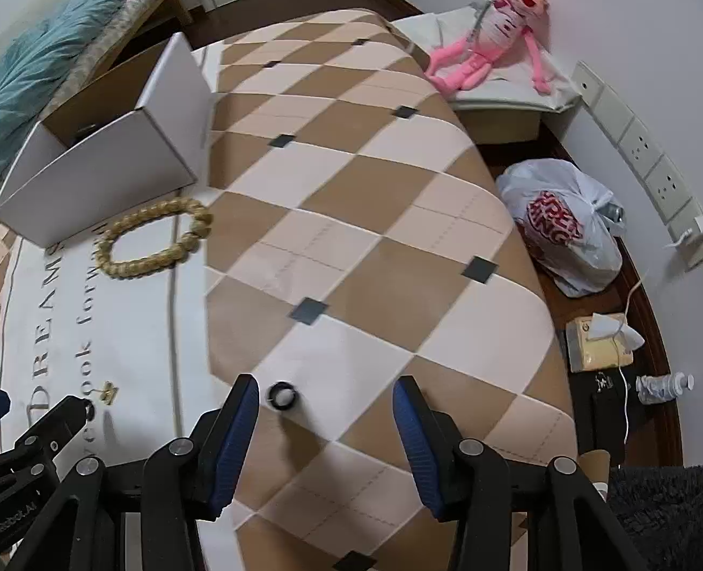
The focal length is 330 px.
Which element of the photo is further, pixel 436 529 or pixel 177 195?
pixel 177 195

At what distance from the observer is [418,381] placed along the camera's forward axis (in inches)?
5.37

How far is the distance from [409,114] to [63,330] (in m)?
0.28

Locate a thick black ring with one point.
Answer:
(283, 395)

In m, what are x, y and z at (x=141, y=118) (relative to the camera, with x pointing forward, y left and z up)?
(0.138, 0.112, 0.094)

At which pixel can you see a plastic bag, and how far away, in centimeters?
(563, 224), 45.1 centimeters

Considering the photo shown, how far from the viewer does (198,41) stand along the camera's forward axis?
126.9 centimetres

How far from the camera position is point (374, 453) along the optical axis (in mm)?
127

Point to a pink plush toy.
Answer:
[493, 25]

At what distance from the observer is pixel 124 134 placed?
0.469 ft

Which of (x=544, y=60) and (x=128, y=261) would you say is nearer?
(x=128, y=261)

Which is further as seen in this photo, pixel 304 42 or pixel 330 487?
pixel 304 42

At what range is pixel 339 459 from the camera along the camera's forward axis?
0.417ft

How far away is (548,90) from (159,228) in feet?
2.50

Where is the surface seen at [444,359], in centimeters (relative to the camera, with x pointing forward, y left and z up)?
(13.9, -4.1, -3.2)

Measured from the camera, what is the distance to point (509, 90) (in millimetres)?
560

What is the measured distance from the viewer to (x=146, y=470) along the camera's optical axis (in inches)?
2.13

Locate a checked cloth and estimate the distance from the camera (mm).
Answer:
(381, 234), 166 mm

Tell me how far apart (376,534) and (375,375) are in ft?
0.24

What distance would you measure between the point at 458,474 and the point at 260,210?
6.46 inches

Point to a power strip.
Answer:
[650,159]

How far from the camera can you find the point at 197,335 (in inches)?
6.15
